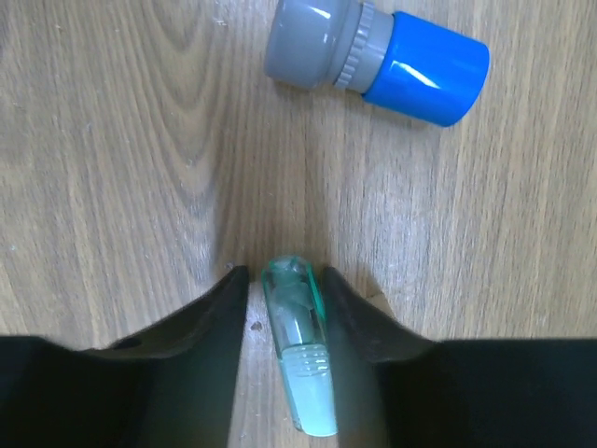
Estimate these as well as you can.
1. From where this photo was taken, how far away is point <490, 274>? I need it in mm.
Roughly 153mm from the viewpoint.
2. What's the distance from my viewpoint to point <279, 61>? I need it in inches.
I'd say 4.1in.
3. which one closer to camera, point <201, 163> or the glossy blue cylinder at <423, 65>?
The glossy blue cylinder at <423, 65> is nearer the lens.
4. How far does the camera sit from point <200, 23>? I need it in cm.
Point <200, 23> sits about 12.5cm away.
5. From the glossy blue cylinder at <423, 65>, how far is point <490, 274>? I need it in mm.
roughly 94mm
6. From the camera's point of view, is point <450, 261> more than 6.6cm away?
Yes.
